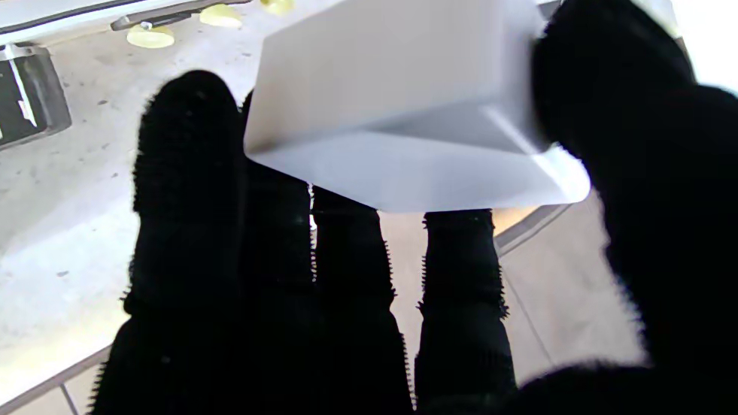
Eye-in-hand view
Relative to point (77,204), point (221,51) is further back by 0.10 m.
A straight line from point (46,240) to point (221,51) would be 0.26 m long.
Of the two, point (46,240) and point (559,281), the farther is point (559,281).
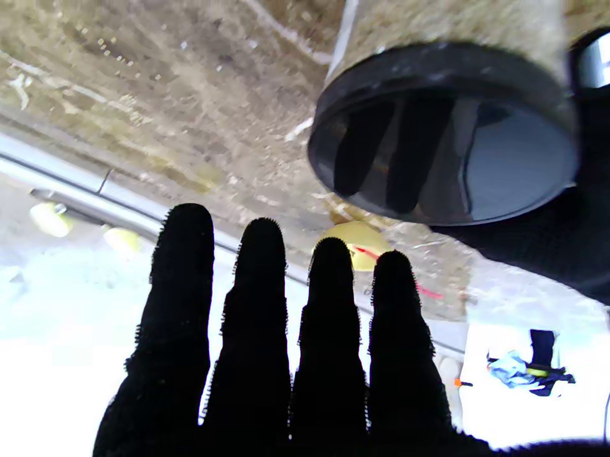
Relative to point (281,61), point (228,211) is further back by 0.28 m.
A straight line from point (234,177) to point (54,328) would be 0.26 m long.
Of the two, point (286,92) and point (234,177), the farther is point (234,177).
